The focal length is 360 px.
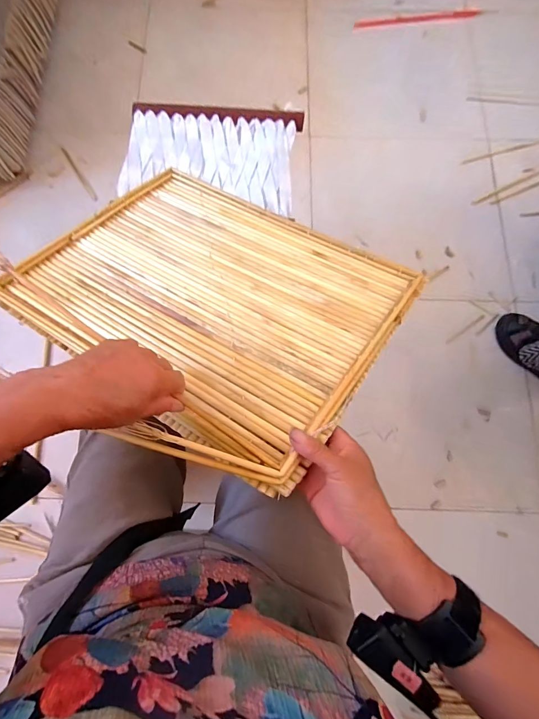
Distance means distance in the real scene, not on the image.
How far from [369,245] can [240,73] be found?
64.5 centimetres

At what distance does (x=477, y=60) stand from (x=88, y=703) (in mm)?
1505

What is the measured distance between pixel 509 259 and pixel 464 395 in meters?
0.36

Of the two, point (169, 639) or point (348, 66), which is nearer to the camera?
point (169, 639)

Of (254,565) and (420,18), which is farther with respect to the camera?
(420,18)

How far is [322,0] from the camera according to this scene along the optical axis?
1.14m

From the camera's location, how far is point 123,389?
0.27m

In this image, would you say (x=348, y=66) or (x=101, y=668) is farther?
(x=348, y=66)

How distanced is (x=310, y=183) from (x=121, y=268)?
0.67 meters

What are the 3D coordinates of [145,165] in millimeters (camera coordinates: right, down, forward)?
(-218, -330, 628)

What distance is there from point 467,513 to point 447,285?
519 millimetres

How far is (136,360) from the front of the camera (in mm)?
297

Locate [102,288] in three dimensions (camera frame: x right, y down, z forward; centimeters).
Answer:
(-22.9, -9.3, 47.6)

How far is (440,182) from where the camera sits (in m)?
1.02

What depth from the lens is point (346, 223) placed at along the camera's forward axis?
3.248 ft

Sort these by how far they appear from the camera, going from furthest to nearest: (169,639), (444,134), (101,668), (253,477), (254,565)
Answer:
(444,134) → (254,565) → (253,477) → (169,639) → (101,668)

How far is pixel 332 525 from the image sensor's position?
31.8 cm

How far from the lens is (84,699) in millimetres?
177

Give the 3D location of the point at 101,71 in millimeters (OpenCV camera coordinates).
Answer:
(-450, -750, 967)

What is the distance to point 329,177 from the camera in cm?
101.4

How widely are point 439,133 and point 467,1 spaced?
1.460 feet

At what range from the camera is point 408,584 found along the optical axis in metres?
0.28

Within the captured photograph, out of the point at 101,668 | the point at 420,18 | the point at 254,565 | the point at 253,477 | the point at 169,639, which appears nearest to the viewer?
the point at 101,668
